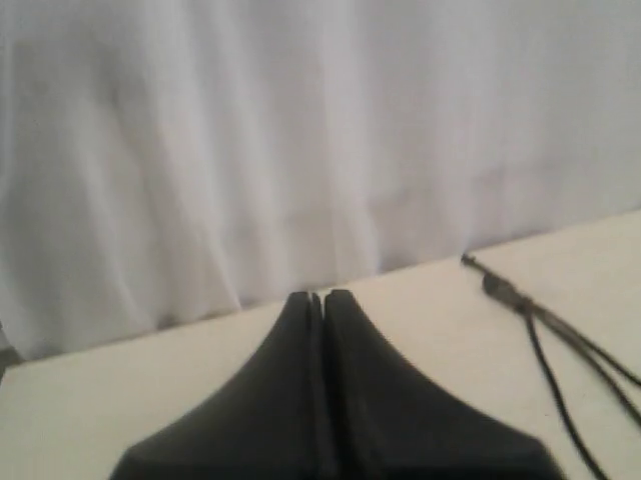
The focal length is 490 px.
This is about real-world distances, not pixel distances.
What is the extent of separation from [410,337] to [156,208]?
0.321 metres

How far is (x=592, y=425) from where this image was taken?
44.3 centimetres

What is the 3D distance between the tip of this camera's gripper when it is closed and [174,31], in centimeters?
43.1

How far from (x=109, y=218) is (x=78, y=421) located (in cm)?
21.0

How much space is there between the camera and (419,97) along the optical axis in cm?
59.4

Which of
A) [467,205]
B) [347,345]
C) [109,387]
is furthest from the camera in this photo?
[467,205]

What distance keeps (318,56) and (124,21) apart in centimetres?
19.7

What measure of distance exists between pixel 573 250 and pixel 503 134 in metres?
0.200

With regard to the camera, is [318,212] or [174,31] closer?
[174,31]

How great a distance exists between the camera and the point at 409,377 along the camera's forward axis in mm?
77

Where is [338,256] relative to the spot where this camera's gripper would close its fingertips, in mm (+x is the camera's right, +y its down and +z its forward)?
(23, 21, 545)

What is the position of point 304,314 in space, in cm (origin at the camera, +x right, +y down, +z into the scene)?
(-0.3, 2.0, 10.1)

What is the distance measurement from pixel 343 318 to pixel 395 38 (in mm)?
511

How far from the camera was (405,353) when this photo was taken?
550 mm

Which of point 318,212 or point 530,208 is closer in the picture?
point 318,212

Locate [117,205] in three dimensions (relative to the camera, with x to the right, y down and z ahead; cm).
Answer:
(-21.4, -1.2, 52.5)

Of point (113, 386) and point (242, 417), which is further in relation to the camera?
point (113, 386)

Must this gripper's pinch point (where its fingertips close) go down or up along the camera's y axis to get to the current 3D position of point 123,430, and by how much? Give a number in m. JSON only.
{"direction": "down", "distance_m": 0.180}

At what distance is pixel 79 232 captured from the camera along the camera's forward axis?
1.731 feet

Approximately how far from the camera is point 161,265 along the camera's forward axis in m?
0.579

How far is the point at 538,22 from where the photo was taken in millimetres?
591

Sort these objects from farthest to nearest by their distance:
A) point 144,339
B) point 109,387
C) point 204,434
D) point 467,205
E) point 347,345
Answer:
point 467,205 → point 144,339 → point 109,387 → point 347,345 → point 204,434

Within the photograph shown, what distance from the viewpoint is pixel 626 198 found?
2.500ft

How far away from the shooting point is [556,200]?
2.384 ft

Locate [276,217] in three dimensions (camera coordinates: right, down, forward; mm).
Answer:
(-53, 0, 613)

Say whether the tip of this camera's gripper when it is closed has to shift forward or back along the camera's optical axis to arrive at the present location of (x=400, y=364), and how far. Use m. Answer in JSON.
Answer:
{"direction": "back", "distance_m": 0.038}

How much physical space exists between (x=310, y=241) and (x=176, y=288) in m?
0.176
